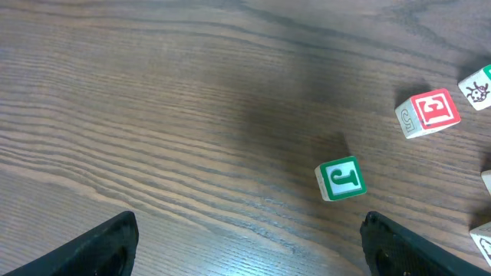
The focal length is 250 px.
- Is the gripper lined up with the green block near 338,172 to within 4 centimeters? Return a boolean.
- False
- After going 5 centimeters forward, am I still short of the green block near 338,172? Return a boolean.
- True
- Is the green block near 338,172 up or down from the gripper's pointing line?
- Down
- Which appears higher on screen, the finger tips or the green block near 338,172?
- The green block near 338,172
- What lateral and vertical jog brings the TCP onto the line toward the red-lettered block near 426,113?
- Right 14.5 centimeters, up 0.3 centimeters
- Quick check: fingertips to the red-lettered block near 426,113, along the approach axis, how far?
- ~11.6 centimeters
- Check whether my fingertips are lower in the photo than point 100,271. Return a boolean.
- False
